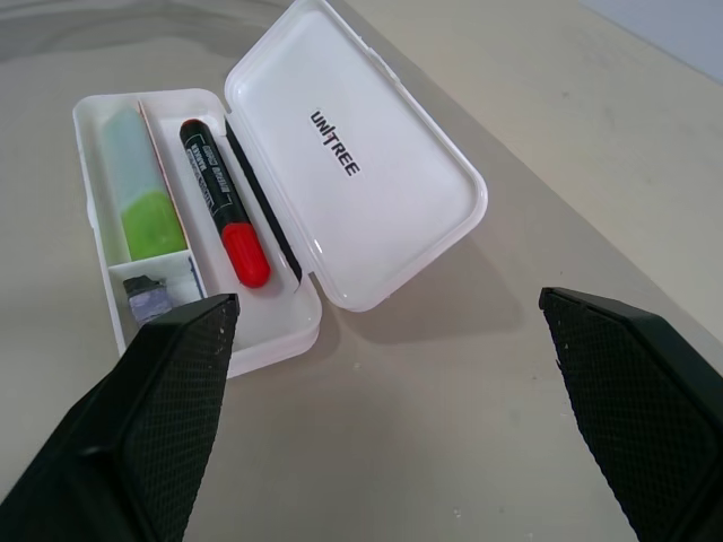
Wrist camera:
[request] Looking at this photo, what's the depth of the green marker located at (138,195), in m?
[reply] Approx. 0.223 m
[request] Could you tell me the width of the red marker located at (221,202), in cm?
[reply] Approx. 1.7 cm
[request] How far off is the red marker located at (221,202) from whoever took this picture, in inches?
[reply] Approx. 9.2 in
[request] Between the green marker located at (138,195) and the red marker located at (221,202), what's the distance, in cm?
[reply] Approx. 4.1 cm
